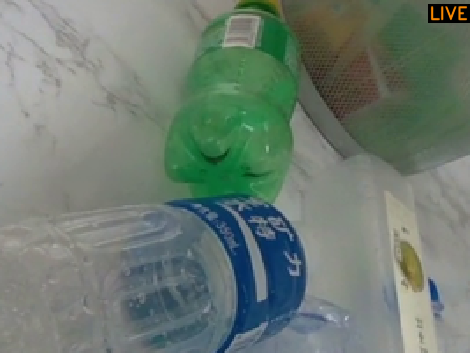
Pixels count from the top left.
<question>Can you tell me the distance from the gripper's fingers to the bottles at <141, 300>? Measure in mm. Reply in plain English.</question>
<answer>Distance from the fingertips to the bottles at <141, 300>: 71 millimetres.</answer>
